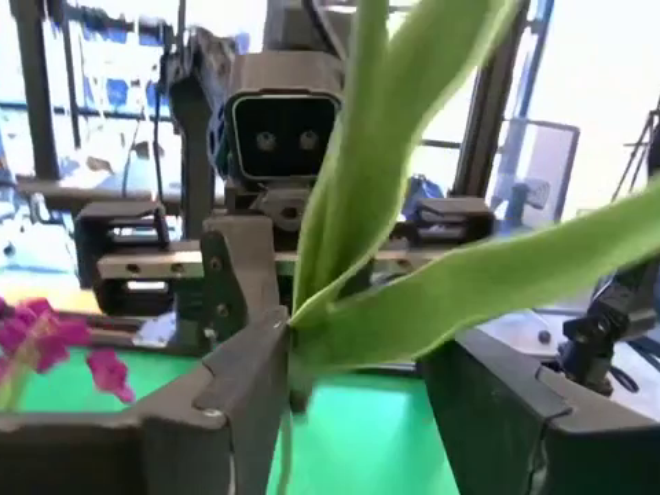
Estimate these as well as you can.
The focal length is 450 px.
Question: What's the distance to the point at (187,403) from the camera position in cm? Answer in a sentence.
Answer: The camera sees the point at (187,403) at a depth of 6.0 centimetres.

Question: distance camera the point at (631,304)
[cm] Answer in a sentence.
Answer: The camera sees the point at (631,304) at a depth of 62.2 centimetres.

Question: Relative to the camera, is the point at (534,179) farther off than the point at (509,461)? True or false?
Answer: true

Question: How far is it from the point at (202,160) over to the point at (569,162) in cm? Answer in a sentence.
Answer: The Euclidean distance from the point at (202,160) to the point at (569,162) measures 256.7 centimetres.

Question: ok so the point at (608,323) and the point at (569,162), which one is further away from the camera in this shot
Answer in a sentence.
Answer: Between the point at (608,323) and the point at (569,162), the object deeper in the scene is the point at (569,162).

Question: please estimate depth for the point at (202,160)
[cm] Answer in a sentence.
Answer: From the lens, the point at (202,160) is about 55.6 centimetres away.

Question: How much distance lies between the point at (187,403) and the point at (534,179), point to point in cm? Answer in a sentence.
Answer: Taking depth into account, the point at (187,403) and the point at (534,179) are 285.6 centimetres apart.

